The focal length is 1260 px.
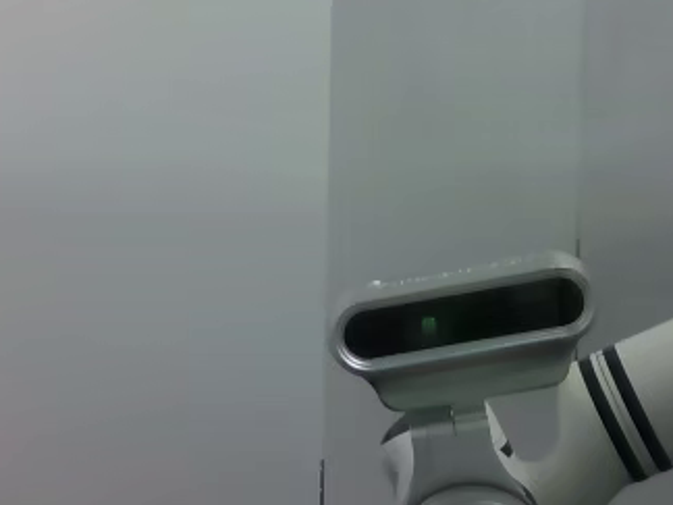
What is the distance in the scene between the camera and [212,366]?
0.866 meters

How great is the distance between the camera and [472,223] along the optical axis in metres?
0.938

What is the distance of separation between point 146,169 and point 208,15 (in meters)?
0.115

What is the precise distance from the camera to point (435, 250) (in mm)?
932

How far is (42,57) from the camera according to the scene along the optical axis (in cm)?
85.5

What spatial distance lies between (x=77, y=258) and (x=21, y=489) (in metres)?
0.157

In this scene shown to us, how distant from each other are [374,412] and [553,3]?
1.109ft

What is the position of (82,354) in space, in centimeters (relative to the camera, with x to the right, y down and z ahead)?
(-17.2, 6.9, 85.6)

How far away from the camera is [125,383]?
85.9 centimetres

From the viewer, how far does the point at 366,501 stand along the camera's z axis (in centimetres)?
87.7

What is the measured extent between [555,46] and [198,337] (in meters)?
0.348

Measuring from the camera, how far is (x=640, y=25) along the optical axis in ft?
3.168

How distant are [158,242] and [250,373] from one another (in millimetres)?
109

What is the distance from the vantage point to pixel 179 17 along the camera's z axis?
2.840 feet

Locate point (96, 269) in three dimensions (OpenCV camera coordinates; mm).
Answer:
(-163, 11, 858)

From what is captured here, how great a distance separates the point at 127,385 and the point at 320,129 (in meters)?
0.219

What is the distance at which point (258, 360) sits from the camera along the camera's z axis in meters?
0.869

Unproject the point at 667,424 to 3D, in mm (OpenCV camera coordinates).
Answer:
(141, 73, 550)
